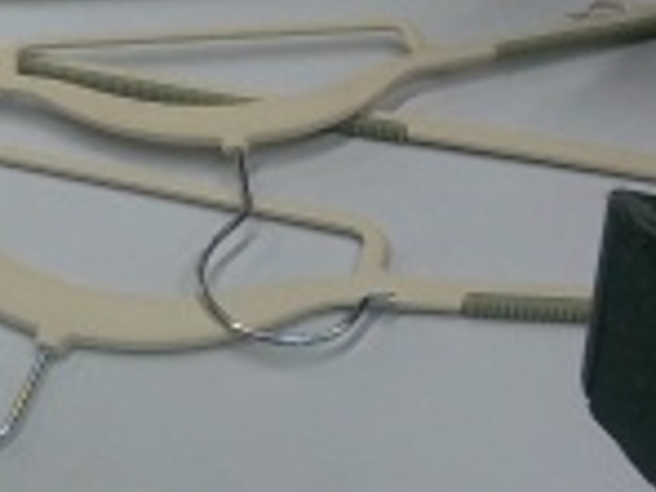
The range from the camera to the spot at pixel (x=37, y=378) is 9.5 inches.
The range from the camera to the spot at pixel (x=587, y=285) is 11.2 inches.
The range from the camera to the spot at pixel (x=476, y=356) is 10.4 inches.
